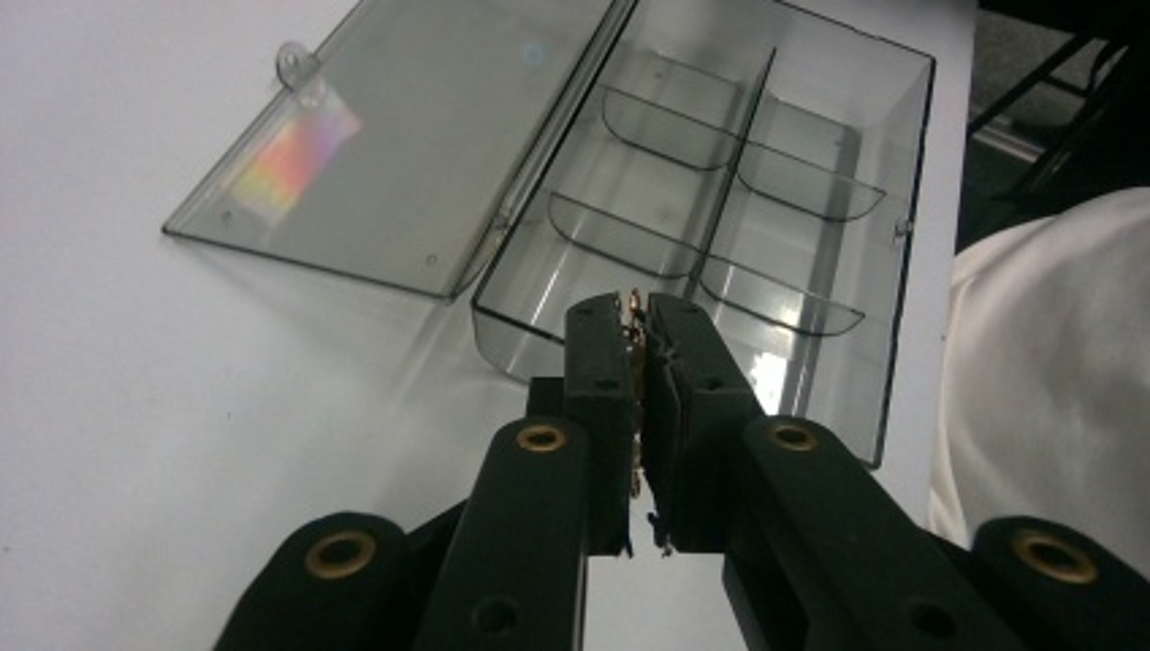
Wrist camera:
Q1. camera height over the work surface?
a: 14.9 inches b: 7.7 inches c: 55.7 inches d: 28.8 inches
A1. b

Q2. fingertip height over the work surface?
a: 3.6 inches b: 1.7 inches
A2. a

